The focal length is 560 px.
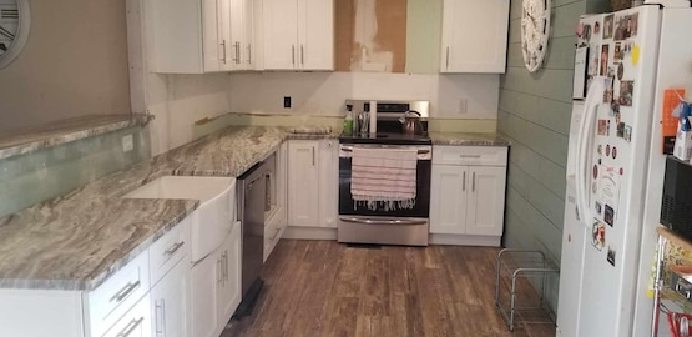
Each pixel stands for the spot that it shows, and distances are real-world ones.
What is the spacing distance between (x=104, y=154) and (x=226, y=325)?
3.75 ft

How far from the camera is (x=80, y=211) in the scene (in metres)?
2.28

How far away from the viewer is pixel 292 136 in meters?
4.67

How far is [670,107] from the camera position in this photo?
2040mm

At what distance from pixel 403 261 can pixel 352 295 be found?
29.9 inches

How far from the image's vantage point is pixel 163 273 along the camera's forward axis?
213cm

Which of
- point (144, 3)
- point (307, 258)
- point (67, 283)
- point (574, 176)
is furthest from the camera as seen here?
point (307, 258)

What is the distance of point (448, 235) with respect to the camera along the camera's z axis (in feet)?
15.5

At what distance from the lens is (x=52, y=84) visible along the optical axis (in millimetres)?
3498

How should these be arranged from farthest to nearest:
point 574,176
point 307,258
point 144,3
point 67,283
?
point 307,258
point 144,3
point 574,176
point 67,283

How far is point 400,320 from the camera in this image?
3.36 meters

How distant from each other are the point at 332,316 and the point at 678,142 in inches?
84.4

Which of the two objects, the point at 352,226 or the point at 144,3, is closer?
the point at 144,3

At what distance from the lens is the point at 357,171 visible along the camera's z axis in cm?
453

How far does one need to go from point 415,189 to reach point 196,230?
7.94 ft

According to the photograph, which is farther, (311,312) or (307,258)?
(307,258)

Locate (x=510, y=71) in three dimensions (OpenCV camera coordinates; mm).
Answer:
(1349, -792, 4561)

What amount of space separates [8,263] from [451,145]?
3433 mm

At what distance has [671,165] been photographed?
2037 mm

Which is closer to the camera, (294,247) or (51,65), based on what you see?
(51,65)

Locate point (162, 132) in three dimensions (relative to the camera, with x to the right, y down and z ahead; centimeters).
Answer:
(-119, -23, 366)

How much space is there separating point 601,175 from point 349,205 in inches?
97.6

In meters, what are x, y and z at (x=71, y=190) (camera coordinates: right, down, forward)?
(-1.28, 0.10, 2.64)
